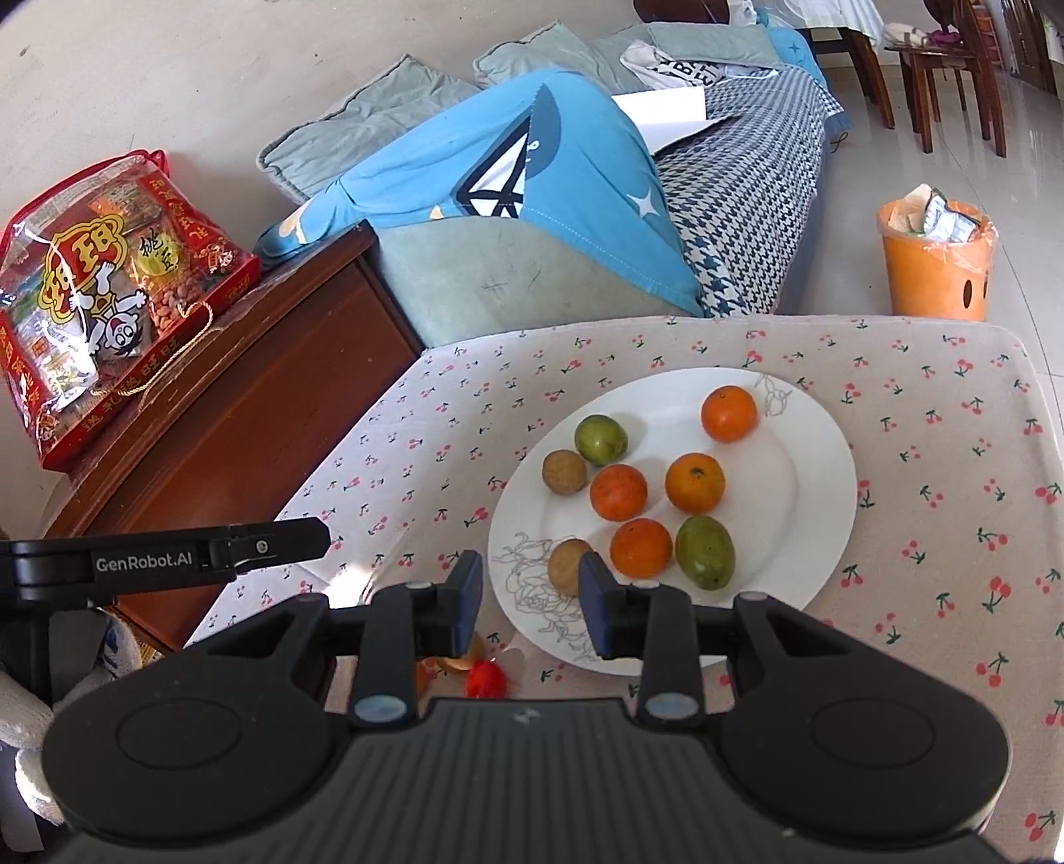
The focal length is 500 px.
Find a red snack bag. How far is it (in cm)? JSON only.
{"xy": [116, 271], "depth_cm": 42.7}
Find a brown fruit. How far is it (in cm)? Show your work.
Location: (563, 466)
Edge pixels: (564, 449), (564, 494)
Size in the image = 494 − 449 = 45 px
Actual size ≈ 2.7 cm
Depth = focal length × actual size ÷ size in the image = 500 × 2.7 ÷ 45 = 30.0 cm
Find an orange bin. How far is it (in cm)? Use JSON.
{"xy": [936, 280], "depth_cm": 46.7}
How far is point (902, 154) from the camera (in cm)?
120.8
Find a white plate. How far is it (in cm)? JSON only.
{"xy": [789, 505], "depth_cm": 22.1}
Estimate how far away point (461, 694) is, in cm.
23.3
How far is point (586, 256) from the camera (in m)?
0.378
